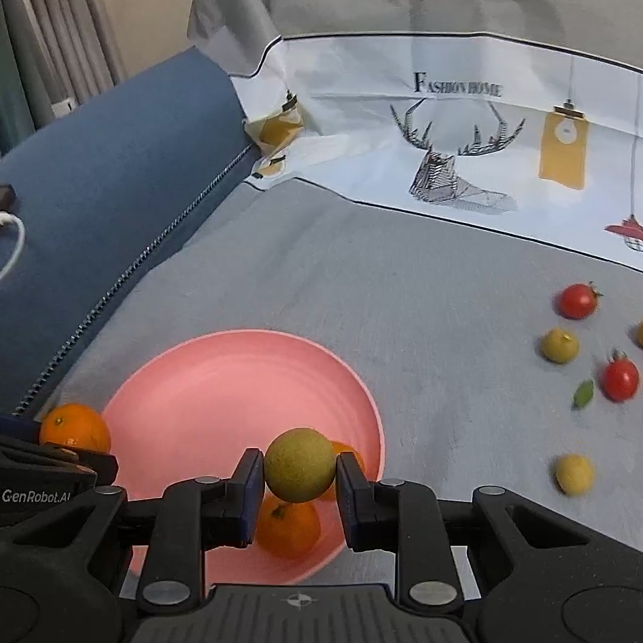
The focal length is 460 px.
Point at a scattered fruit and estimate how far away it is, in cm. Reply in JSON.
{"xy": [300, 459], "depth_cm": 13.6}
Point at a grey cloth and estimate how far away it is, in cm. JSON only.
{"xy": [438, 312], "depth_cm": 37.0}
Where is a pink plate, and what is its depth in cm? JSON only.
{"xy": [222, 393], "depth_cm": 33.0}
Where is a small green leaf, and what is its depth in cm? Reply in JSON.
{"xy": [585, 390], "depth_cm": 29.9}
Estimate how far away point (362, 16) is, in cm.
46.3
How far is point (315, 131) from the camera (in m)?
0.589
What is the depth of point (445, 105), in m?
0.502
